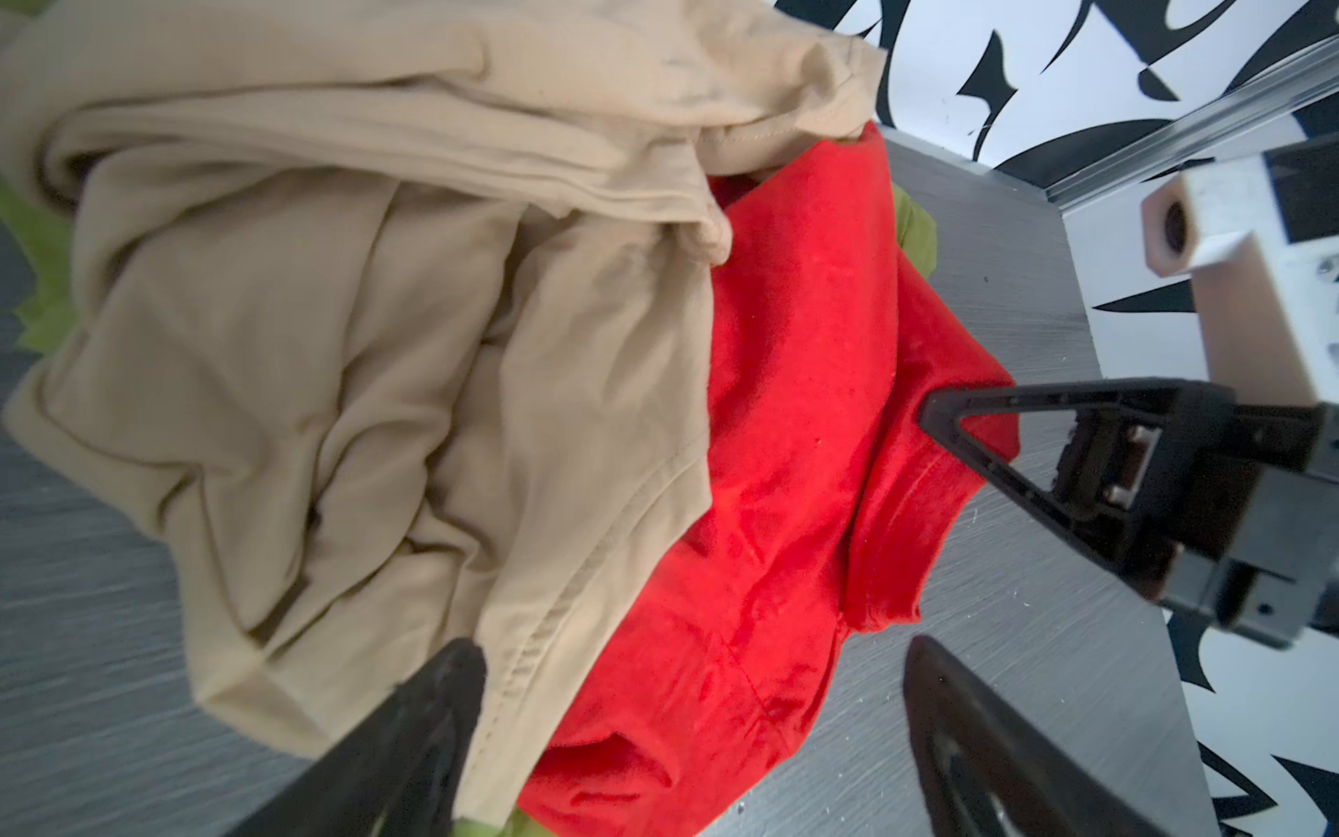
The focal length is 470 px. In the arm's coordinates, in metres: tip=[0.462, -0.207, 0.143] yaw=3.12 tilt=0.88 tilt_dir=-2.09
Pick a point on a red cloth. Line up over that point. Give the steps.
Red cloth: at (839, 492)
Where the gripper would land: (592, 633)
Error right in the picture ≈ 0.115 m
Error up in the picture ≈ 0.044 m
Picture right, in the arm's axes = (cos(yaw), sin(yaw)) = (cos(3.12), sin(3.12)) = (-1.000, 0.022)
Picture up, in the arm's axes = (-sin(yaw), cos(yaw)) = (-0.022, -1.000)
Move = error right × picture right + error up × picture up = 0.115 × (-1.000, 0.022) + 0.044 × (-0.022, -1.000) = (-0.116, -0.041) m
New position = tip + move = (0.462, -0.207) + (-0.116, -0.041) = (0.346, -0.248) m
Distance to move = √((-0.116)² + (-0.041)²) = 0.123 m
Lined up before moving (within 0.02 m)? 0.123 ≥ 0.02, so no
